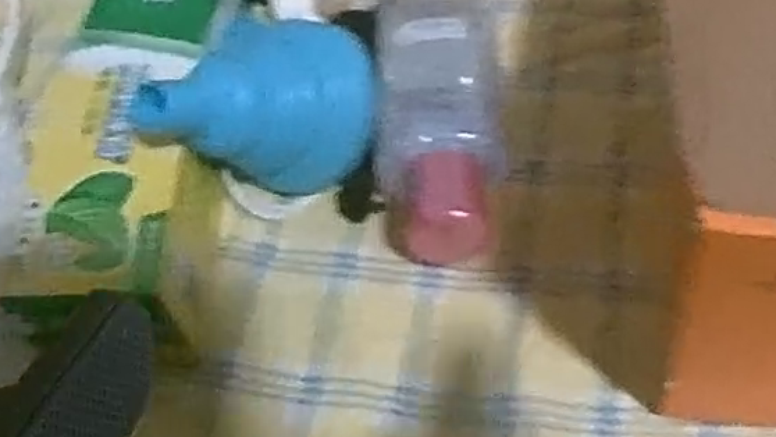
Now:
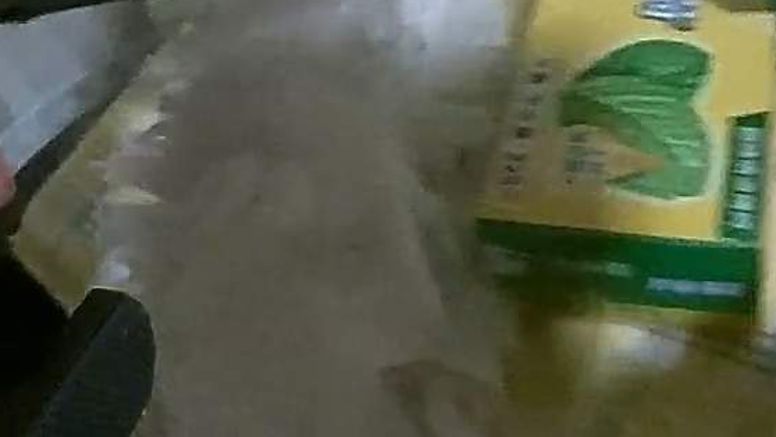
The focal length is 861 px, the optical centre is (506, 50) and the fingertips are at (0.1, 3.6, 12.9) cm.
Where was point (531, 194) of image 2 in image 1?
[29, 278]
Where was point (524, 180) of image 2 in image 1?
[25, 270]
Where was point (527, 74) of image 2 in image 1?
[28, 203]
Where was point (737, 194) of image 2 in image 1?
[143, 263]
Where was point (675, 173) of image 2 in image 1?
[108, 255]
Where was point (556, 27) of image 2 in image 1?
[46, 171]
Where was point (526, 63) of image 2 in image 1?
[28, 196]
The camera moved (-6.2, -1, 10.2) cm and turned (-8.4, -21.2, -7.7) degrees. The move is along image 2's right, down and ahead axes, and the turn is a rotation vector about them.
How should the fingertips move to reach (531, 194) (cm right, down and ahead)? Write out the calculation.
Match in image 1: (29, 278)
Lens distortion: too large to triangulate
Depth: about 16.6 cm
Right of the camera = (x - centre x) * depth / focal length = (531 - 506) * 16.6 / 861 = 0.5 cm
Down from the camera = (y - centre y) * depth / focal length = (194 - 50) * 16.6 / 861 = 2.8 cm
Offset = (right, down, depth) - fingertips = (0.5, 2.8, 16.6) - (0.1, 3.6, 12.9) = (0.4, -0.8, 3.7) cm
Between the fingers? no
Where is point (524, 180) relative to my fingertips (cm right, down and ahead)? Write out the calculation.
Match in image 1: (25, 270)
Lens distortion: too large to triangulate
Depth: about 16.8 cm
Right of the camera = (x - centre x) * depth / focal length = (524 - 506) * 16.8 / 861 = 0.4 cm
Down from the camera = (y - centre y) * depth / focal length = (180 - 50) * 16.8 / 861 = 2.5 cm
Offset = (right, down, depth) - fingertips = (0.4, 2.5, 16.8) - (0.1, 3.6, 12.9) = (0.3, -1.1, 3.9) cm
Between the fingers? no
